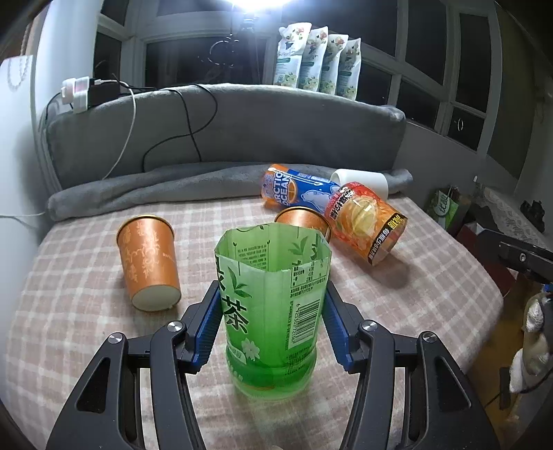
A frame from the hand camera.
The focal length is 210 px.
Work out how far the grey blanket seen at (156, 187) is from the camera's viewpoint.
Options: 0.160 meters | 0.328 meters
0.328 meters
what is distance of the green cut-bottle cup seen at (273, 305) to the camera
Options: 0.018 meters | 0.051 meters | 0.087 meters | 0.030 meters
0.087 meters
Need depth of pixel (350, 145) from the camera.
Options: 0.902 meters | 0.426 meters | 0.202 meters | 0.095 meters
0.426 meters
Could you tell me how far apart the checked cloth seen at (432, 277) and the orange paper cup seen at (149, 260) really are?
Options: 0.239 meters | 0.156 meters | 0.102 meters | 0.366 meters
0.366 meters
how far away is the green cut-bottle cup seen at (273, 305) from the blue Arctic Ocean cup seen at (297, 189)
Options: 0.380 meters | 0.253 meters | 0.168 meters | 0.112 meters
0.253 meters
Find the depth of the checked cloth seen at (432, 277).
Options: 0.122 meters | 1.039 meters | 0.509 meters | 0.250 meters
0.250 meters
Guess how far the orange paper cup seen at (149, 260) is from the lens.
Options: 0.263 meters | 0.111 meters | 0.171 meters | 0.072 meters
0.171 meters
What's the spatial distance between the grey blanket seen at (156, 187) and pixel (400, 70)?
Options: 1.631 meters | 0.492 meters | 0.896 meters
1.631 meters
